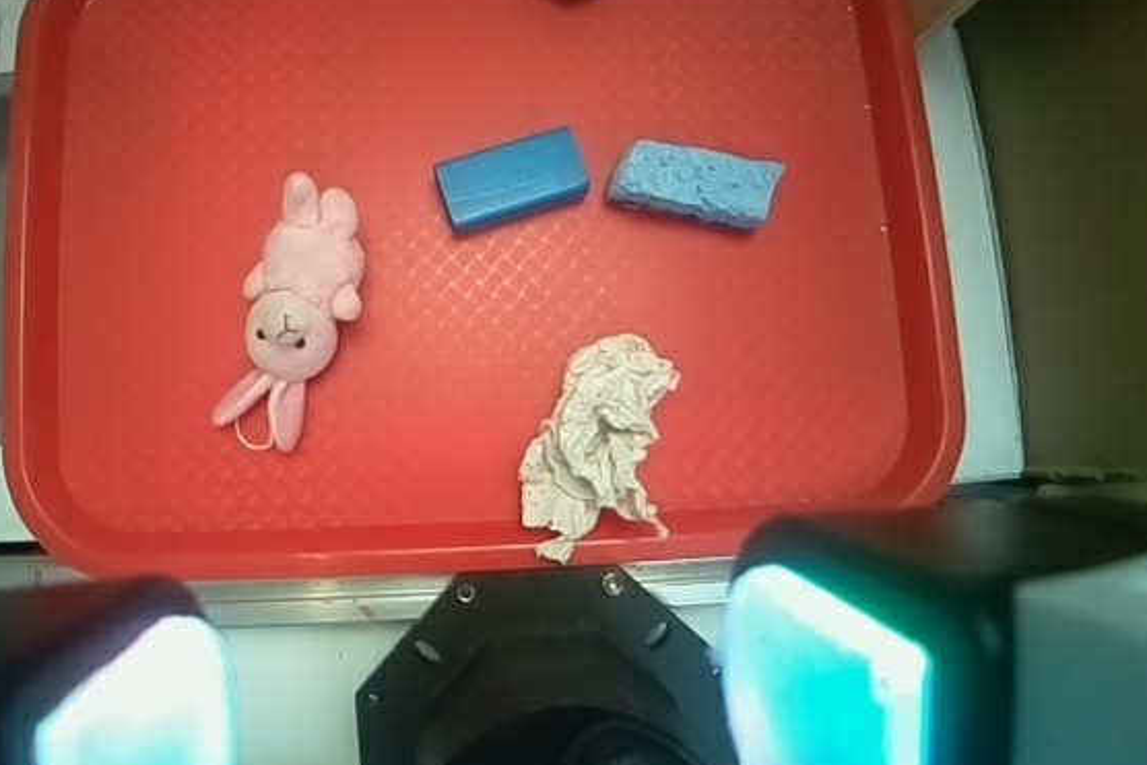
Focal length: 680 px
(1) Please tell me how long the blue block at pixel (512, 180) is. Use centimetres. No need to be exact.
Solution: 6 cm.
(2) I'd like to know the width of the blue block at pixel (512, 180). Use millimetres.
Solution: 32 mm.
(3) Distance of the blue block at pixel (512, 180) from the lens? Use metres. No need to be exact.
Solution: 0.29 m.
